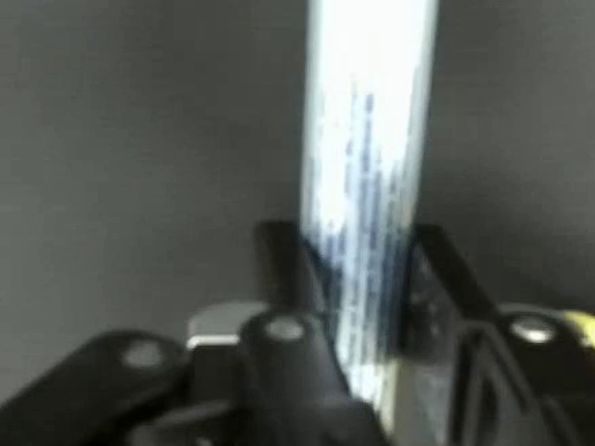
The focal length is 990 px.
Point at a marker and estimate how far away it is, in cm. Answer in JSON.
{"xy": [370, 103], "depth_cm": 14.7}
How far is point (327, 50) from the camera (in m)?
0.148
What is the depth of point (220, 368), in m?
0.129
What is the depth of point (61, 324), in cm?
22.3
